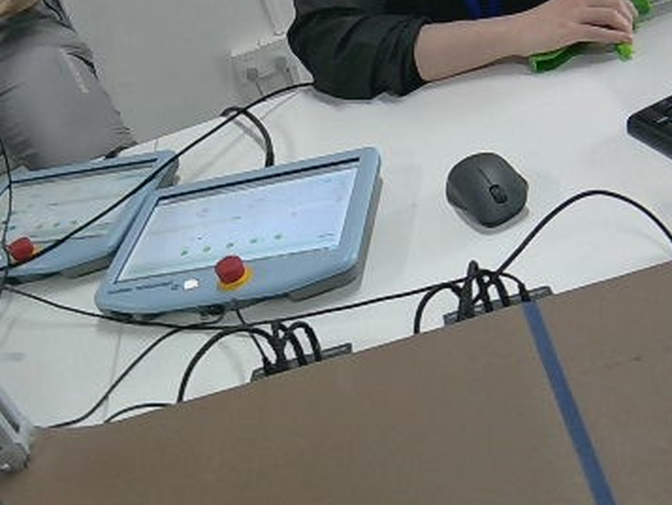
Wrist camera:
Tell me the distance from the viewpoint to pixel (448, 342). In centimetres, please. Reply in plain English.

Seen from the camera, pixel (448, 342) lies at a depth of 59.8 centimetres.

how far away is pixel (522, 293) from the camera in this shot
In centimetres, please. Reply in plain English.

Relative to the camera, pixel (522, 293) sits at a depth of 69.9 centimetres.

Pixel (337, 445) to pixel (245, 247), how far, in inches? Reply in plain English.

Taking depth into account, pixel (337, 445) and pixel (245, 247) are 15.3 inches apart.

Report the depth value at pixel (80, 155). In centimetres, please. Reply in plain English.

The z-distance from the camera to pixel (80, 155) is 136.3 centimetres.

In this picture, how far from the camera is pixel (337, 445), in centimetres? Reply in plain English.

Pixel (337, 445) lies at roughly 55.4 centimetres from the camera.

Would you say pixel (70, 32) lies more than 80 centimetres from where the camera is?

yes

